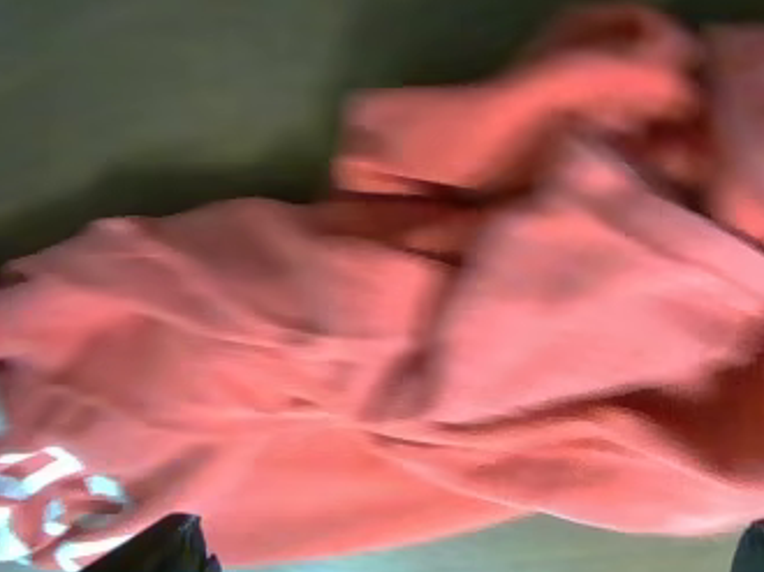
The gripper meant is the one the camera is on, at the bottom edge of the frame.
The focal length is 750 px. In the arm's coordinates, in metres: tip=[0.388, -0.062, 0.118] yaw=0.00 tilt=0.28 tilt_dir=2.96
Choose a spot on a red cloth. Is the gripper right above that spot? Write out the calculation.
Red cloth: pixel (552, 330)
Where the gripper would land: (581, 282)
Gap right in the image ~ -0.007 m
Gap up in the image ~ -0.014 m
Image right, in the arm's axes = (cos(yaw), sin(yaw)) = (cos(0.00), sin(0.00)) = (1.000, 0.000)
Image up, in the arm's axes = (-sin(yaw), cos(yaw)) = (0.000, 1.000)
Move = gap right * image right + gap up * image up = -0.007 * (1.000, 0.000) + (-0.014) * (0.000, 1.000) = (-0.007, -0.014) m
New position = tip + move = (0.388, -0.062) + (-0.007, -0.014) = (0.381, -0.076) m
Length of the move = sqrt((-0.007)**2 + (-0.014)**2) = 0.016 m
Lined up (within 0.02 m)? 0.016 < 0.02, so yes
